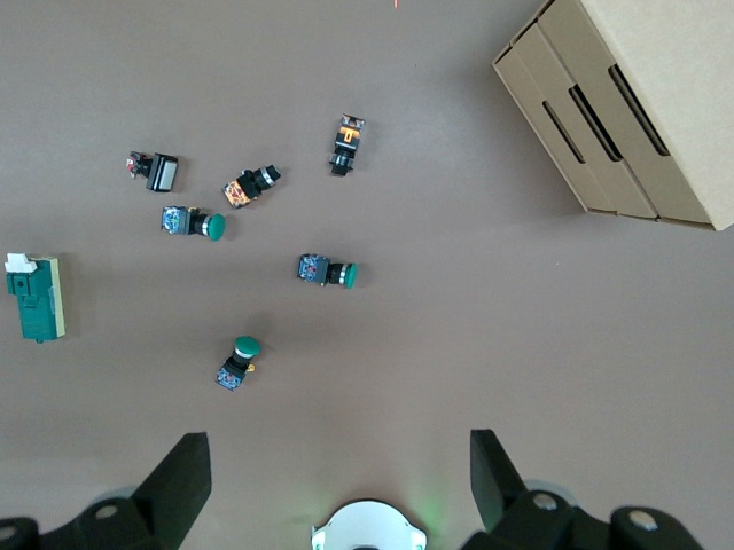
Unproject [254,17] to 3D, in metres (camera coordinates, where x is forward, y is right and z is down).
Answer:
(0.577, -0.152, -0.340)

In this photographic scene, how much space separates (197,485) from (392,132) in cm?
53.9

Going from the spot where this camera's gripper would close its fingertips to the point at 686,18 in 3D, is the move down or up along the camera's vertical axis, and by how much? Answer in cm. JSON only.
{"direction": "up", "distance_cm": 25.8}

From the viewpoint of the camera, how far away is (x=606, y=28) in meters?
0.341

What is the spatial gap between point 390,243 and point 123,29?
45.8cm

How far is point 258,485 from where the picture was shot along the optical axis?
72.4cm

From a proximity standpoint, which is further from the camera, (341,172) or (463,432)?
(463,432)

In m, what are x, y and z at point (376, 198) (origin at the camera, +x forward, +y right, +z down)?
(0.621, 0.010, -0.109)

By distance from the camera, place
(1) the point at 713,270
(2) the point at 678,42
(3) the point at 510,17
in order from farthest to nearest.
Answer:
1. (1) the point at 713,270
2. (3) the point at 510,17
3. (2) the point at 678,42

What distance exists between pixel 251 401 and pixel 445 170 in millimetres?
455

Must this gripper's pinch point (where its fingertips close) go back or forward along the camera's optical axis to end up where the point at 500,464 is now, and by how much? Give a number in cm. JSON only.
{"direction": "back", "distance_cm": 4.1}

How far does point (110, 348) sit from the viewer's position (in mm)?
680

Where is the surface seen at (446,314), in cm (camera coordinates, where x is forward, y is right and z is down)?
(65.4, 11.3, 5.6)

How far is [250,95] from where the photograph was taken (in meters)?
0.597

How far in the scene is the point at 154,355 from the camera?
68.1 centimetres

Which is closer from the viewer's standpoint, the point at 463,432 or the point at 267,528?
the point at 463,432

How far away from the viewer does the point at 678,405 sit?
0.673m

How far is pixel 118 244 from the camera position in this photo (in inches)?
25.41

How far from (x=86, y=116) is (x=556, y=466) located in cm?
87.3

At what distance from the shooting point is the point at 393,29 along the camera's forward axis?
57.4 cm

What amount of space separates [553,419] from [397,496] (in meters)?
0.279

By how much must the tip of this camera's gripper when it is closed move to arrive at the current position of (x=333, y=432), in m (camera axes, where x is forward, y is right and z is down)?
(0.536, -0.047, 0.186)

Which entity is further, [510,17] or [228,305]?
[228,305]

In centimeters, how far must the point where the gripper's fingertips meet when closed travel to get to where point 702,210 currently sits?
37.8

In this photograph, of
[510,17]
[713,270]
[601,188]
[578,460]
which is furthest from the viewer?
[578,460]

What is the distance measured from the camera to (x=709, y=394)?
0.668m

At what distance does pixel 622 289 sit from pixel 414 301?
30.0 cm
